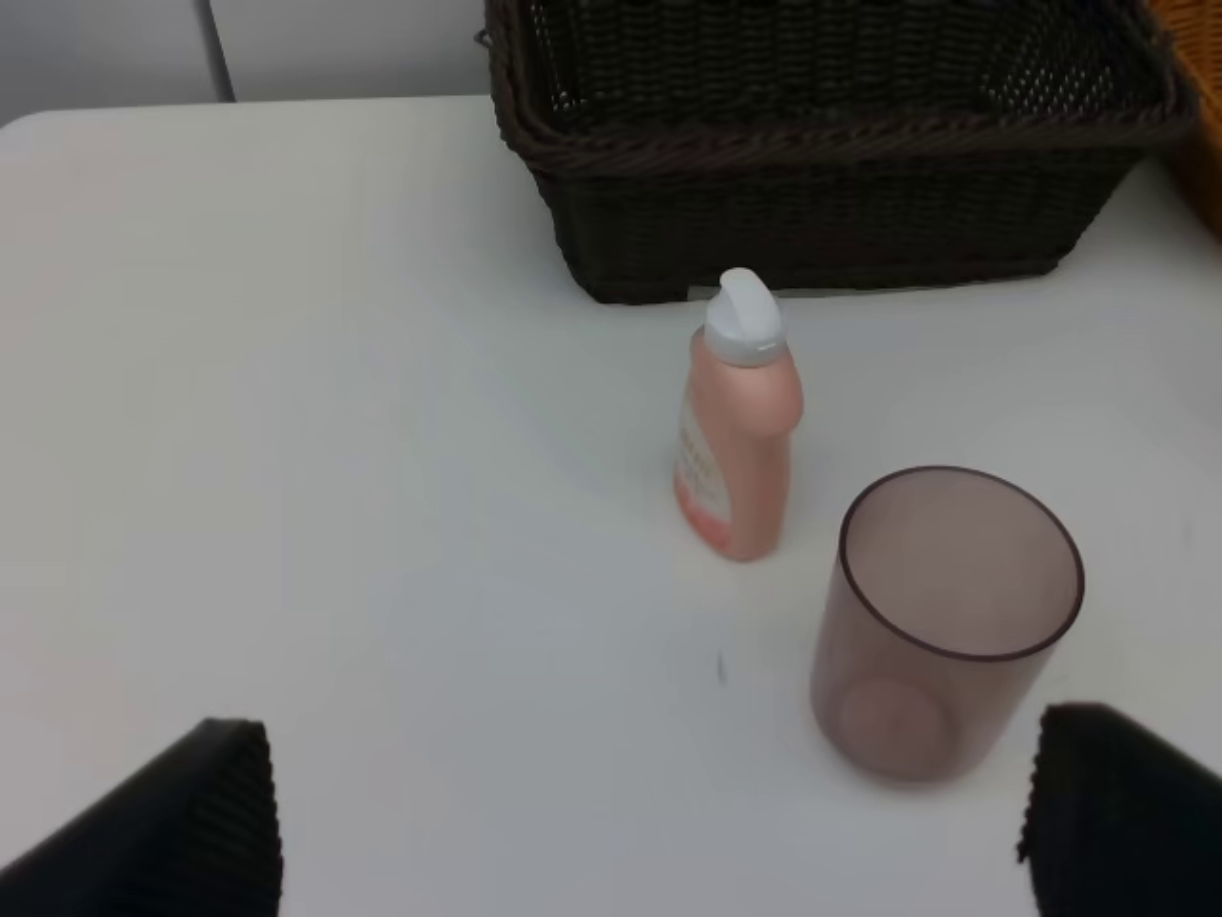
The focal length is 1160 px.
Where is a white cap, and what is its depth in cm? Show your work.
Location: (745, 325)
Edge pixels: (744, 270), (744, 365)
Apparent span = 365 - 270 = 95 px
Real span: about 3.3 cm
Depth = focal length * real span / apparent span = 1160 * 3.3 / 95 = 40.3 cm
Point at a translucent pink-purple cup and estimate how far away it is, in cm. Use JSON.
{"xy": [946, 619], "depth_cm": 40.5}
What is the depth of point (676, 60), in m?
0.650
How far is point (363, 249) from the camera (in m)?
0.585
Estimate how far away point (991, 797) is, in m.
0.401
